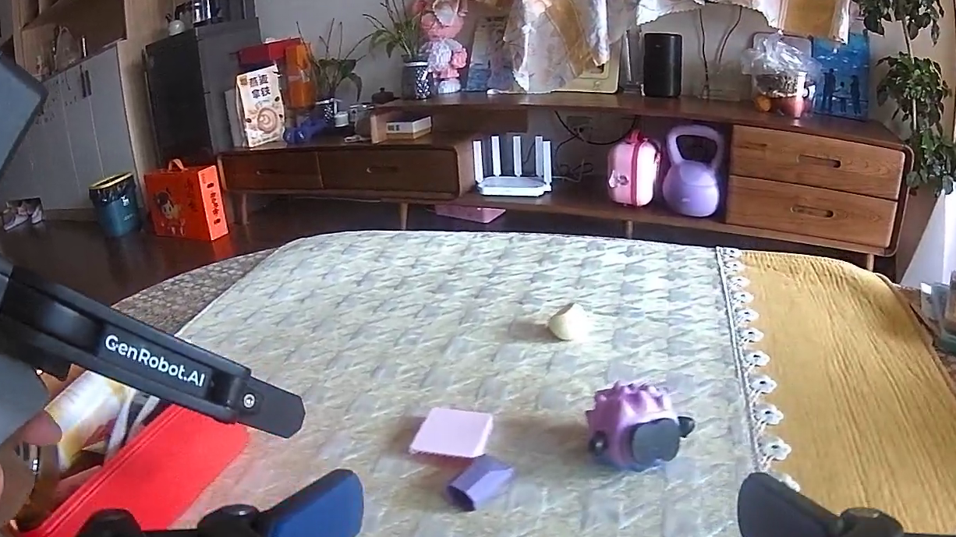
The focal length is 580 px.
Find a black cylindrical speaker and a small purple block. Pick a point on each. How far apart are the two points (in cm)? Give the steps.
Black cylindrical speaker: pixel (663, 50), depth ≈ 165.4 cm
Small purple block: pixel (485, 478), depth ≈ 31.4 cm
Difference across the image ≈ 106.6 cm
Depth difference = 165.4 − 31.4 = 134.0 cm
Total distance = √(difference across the image² + depth difference²) = √(106.6² + 134.0²) = 171.2 cm
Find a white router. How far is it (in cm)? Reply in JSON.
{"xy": [536, 183], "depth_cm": 188.5}
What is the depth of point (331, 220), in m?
2.137
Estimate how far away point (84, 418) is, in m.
0.315
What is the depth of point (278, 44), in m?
2.018
